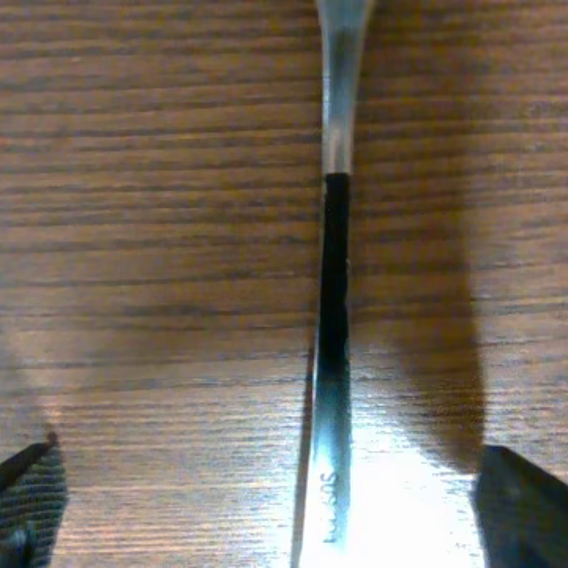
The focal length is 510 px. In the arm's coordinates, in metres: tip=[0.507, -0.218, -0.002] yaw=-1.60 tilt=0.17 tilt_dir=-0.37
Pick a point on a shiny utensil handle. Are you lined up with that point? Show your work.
Shiny utensil handle: pixel (325, 507)
Going straight down, the gripper lands at: (261, 458)
Error right in the image ≈ 0.013 m
Error up in the image ≈ -0.012 m
Image right, in the arm's axes = (cos(yaw), sin(yaw)) = (cos(-1.60), sin(-1.60)) = (-0.029, -1.000)
Image up, in the arm's axes = (-sin(yaw), cos(yaw)) = (1.000, -0.029)
Move = error right * image right + error up * image up = 0.013 * (-0.029, -1.000) + (-0.012) * (1.000, -0.029) = (-0.012, -0.013) m
Goal = tip + move = (0.507, -0.218) + (-0.012, -0.013) = (0.495, -0.231) m
Length of the move = sqrt((-0.012)^2 + (-0.013)^2) = 0.018 m
Lined up (within 0.02 m)? 0.018 < 0.02, so yes
